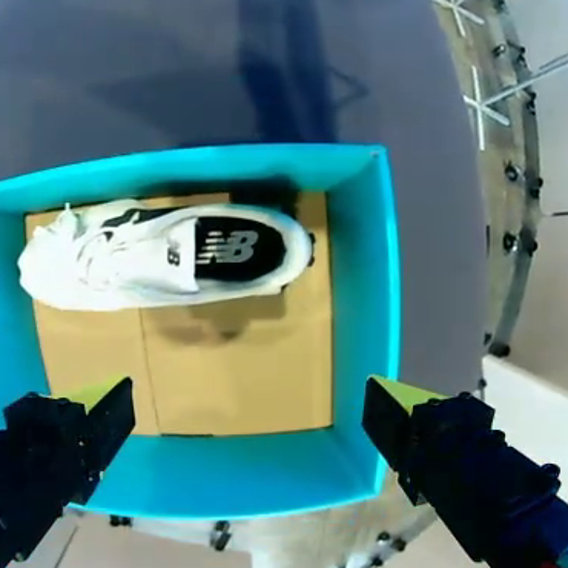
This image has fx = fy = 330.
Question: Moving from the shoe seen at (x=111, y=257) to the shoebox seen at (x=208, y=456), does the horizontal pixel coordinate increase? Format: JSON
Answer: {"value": "yes"}

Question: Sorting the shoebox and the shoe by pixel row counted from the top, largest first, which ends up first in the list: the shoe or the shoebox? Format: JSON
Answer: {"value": "the shoebox"}

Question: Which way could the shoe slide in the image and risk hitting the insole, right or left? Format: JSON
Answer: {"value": "right"}

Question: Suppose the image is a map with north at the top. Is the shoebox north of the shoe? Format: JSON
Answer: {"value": "no"}

